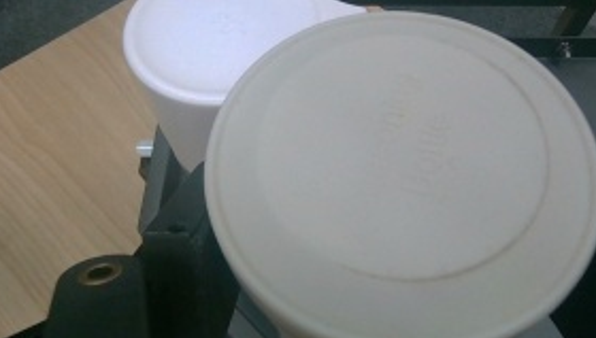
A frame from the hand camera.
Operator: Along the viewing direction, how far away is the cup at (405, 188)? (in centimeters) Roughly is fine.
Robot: 7 centimeters.
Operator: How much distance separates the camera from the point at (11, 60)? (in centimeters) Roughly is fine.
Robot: 133 centimeters.
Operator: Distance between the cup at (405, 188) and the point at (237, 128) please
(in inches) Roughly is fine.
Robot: 1 inch.
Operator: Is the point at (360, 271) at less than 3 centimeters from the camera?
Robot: No.
